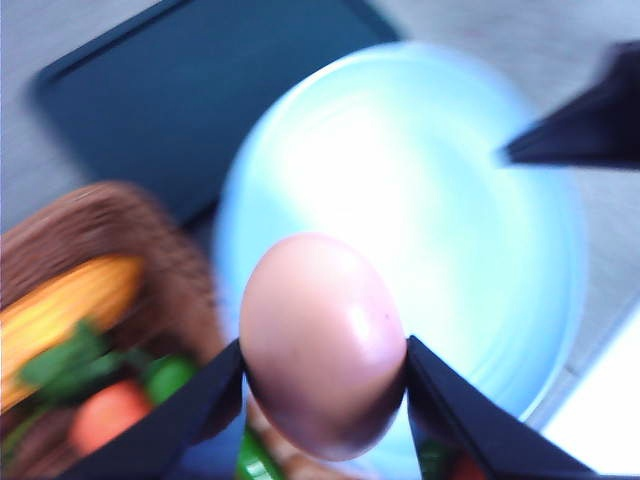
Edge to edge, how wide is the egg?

~1.5 inches

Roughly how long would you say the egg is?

~2.2 inches

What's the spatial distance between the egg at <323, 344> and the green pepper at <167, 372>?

~7.5 inches

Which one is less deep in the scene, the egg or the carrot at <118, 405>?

the egg

